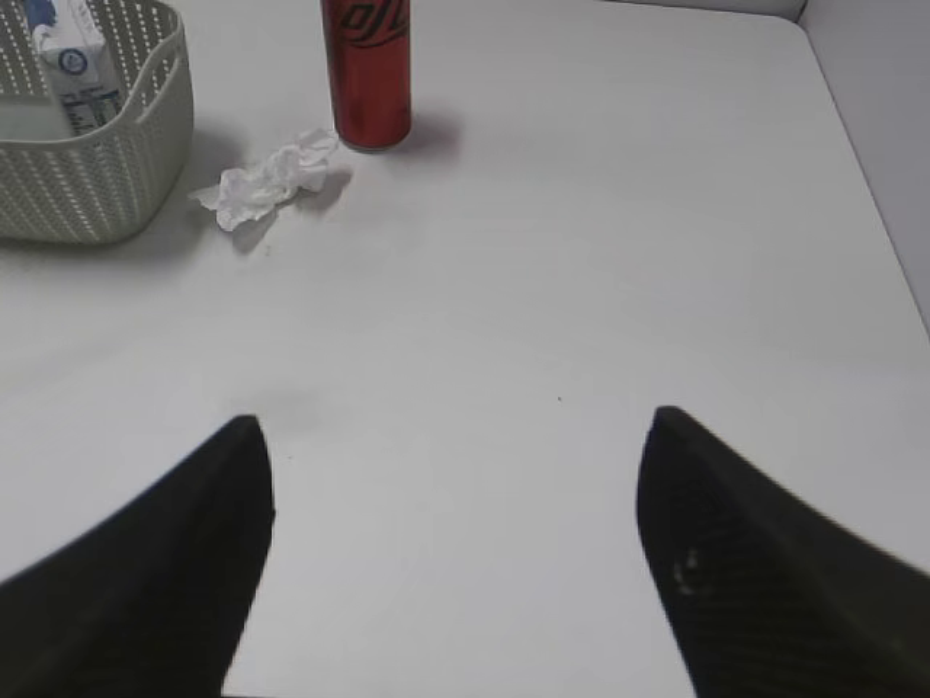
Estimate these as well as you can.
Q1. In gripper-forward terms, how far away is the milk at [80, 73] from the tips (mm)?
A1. About 349 mm.

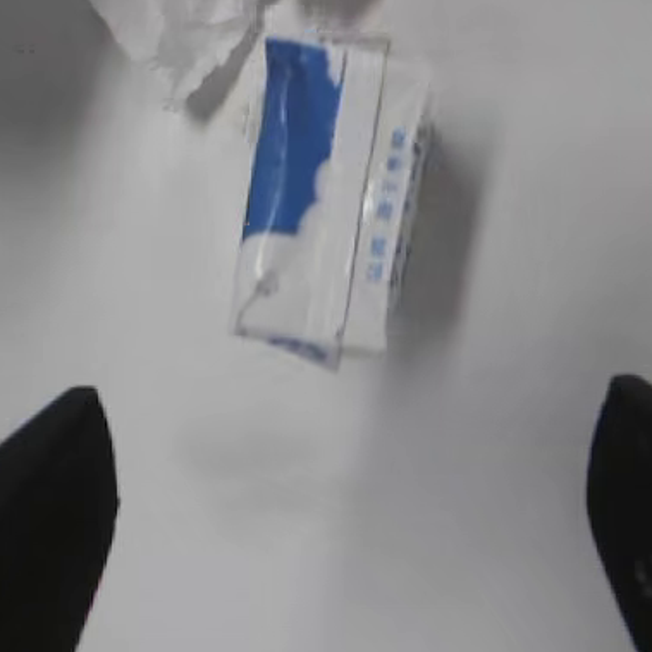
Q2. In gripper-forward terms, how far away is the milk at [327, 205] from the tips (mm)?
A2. About 68 mm.

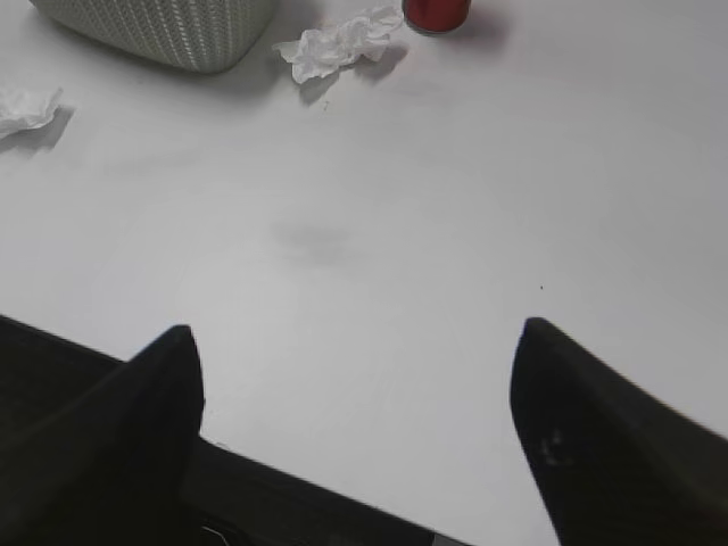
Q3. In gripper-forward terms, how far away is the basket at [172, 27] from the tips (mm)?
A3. About 304 mm.

